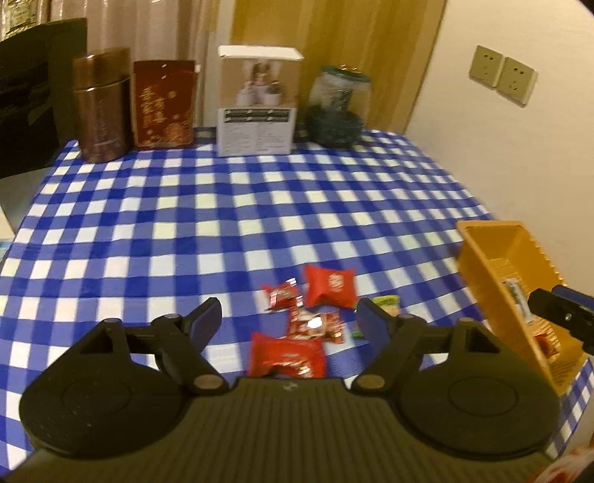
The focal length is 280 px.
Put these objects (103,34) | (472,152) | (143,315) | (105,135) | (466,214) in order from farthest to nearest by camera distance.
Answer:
(103,34)
(472,152)
(466,214)
(105,135)
(143,315)

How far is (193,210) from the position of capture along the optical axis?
0.348m

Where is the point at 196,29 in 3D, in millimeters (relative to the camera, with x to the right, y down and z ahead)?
(-422, -925, 954)

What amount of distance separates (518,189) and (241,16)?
636mm

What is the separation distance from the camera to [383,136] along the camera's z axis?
66.1cm

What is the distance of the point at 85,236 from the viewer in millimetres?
278

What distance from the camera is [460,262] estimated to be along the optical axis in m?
0.335

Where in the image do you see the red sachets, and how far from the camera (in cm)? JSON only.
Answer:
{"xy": [286, 352], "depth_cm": 21.0}

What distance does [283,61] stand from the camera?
0.368 m

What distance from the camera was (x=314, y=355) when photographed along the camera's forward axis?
21.2 cm

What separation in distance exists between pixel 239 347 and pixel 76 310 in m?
0.172

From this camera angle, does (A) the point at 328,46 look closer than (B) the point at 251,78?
No

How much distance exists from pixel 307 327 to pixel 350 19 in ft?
1.930

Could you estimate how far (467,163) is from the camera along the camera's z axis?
529 mm

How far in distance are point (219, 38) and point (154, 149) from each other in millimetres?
253

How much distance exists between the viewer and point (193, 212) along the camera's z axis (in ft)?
1.137

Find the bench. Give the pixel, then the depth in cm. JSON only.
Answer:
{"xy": [222, 223], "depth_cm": 34.2}

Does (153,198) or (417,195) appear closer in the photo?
(153,198)

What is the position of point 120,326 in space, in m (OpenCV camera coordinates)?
(-0.059, 0.032, 0.080)
